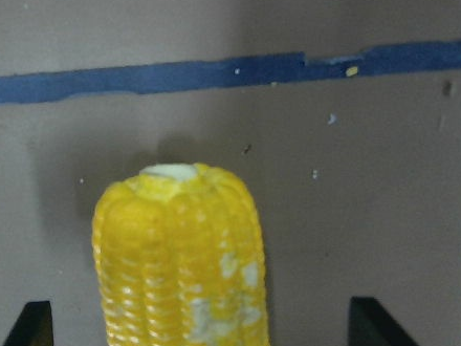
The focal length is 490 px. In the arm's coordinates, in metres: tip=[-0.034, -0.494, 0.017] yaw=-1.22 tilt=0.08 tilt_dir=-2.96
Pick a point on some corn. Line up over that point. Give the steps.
Corn: at (178, 244)
Where the gripper would land: (196, 311)
Gap right in the picture ≈ -0.006 m
Gap up in the picture ≈ 0.032 m
Picture right, in the arm's axes = (cos(yaw), sin(yaw)) = (cos(-1.22), sin(-1.22)) = (0.344, -0.939)
Picture up, in the arm's axes = (-sin(yaw), cos(yaw)) = (0.939, 0.344)
Move = gap right * picture right + gap up * picture up = -0.006 * (0.344, -0.939) + 0.032 * (0.939, 0.344) = (0.028, 0.017) m
Goal = tip + move = (-0.034, -0.494) + (0.028, 0.017) = (-0.006, -0.477) m
Distance to move = sqrt(0.028^2 + 0.017^2) = 0.033 m
Lined up to begin with (within 0.02 m)? 0.033 >= 0.02, so no
